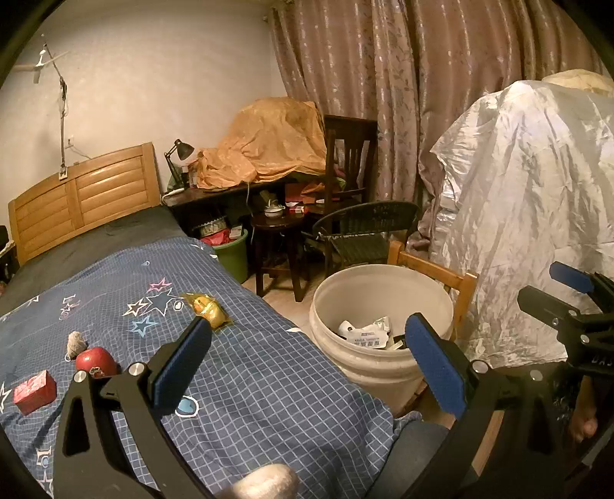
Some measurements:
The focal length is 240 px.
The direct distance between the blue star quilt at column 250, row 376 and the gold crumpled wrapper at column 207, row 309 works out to 14.9 cm.
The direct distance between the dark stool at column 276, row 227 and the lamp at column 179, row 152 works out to 95.4 cm.
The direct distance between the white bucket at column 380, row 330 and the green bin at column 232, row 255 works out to 104.2 cm.
